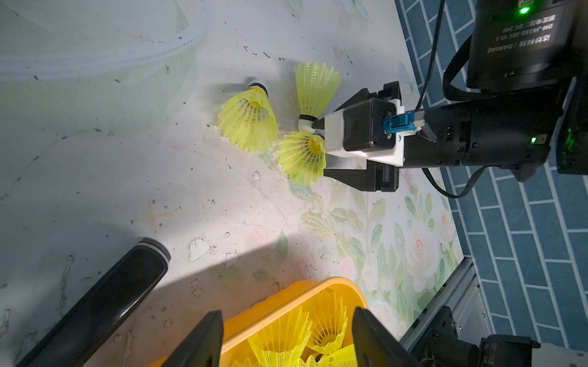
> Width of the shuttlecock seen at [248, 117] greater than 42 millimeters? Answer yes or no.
Yes
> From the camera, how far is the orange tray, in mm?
151 millimeters
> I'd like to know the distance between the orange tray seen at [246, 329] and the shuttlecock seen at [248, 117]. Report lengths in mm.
192 millimeters
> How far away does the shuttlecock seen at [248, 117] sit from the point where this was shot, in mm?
231 millimeters
